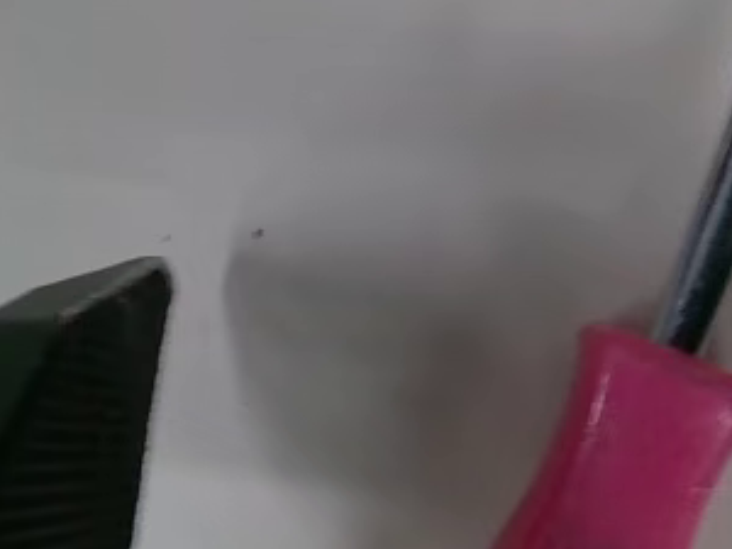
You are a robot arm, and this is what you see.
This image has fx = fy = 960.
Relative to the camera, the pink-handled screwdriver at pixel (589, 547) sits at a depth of 9.4 cm.
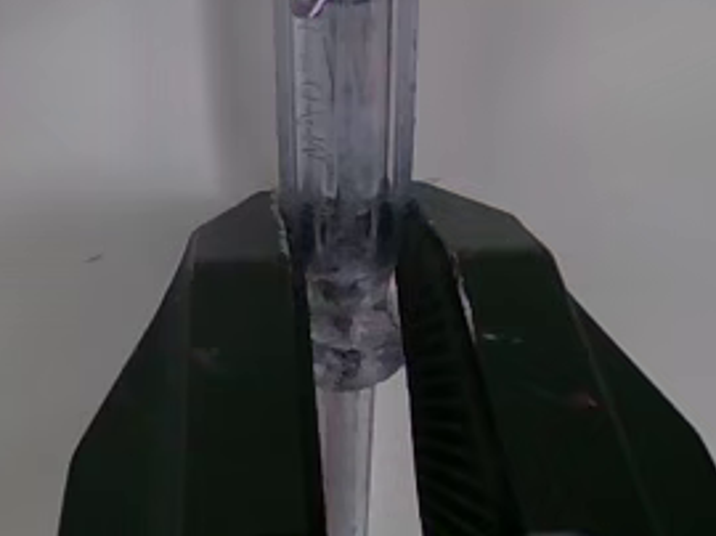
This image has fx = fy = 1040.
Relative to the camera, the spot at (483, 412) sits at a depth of 7.0 cm.
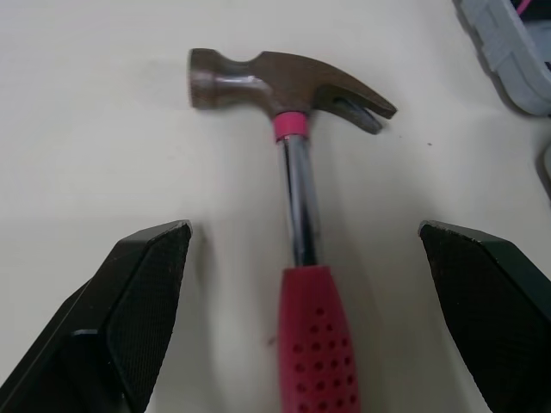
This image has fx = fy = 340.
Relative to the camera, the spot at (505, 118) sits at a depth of 14.0 cm.
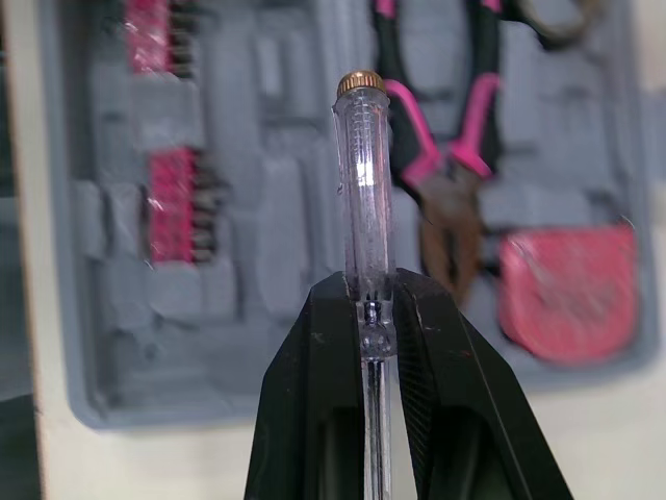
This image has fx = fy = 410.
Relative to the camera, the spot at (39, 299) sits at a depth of 17.5 cm.
